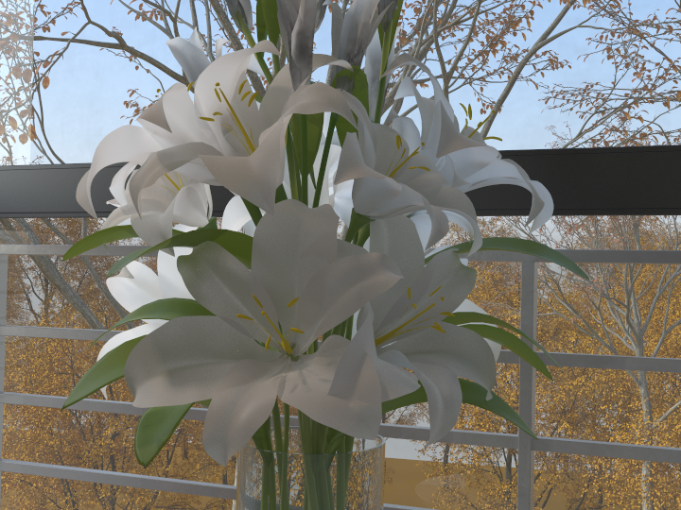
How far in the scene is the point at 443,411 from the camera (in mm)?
651

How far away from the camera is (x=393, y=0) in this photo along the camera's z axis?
2.47ft

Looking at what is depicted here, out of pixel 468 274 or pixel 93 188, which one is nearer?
pixel 468 274

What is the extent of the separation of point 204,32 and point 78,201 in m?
3.21

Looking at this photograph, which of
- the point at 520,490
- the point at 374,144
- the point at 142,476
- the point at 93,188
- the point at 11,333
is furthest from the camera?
the point at 11,333

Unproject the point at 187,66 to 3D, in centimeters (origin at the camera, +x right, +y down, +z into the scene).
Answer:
(-16, -20, 88)

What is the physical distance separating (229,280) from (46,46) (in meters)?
3.61

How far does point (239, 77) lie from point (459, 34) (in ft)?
8.91

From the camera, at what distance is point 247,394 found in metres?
0.62

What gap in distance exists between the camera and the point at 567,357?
467 centimetres

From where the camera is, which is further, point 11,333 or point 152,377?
point 11,333

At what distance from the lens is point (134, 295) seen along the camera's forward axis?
0.85m

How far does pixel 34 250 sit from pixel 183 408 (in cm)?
569

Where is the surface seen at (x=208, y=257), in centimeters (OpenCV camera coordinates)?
(-10, 0, 66)

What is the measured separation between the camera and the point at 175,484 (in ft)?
17.7

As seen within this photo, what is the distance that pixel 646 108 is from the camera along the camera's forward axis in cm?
291

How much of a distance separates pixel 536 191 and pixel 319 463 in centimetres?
34

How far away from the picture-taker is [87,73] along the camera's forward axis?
3.88m

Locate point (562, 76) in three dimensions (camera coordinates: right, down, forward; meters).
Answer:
(0.83, -0.67, 3.10)

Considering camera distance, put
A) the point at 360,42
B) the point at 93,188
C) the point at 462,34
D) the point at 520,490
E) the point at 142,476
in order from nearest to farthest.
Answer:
the point at 360,42 → the point at 93,188 → the point at 462,34 → the point at 520,490 → the point at 142,476

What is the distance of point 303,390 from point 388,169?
20cm

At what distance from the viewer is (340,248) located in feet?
2.20

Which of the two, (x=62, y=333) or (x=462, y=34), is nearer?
(x=462, y=34)
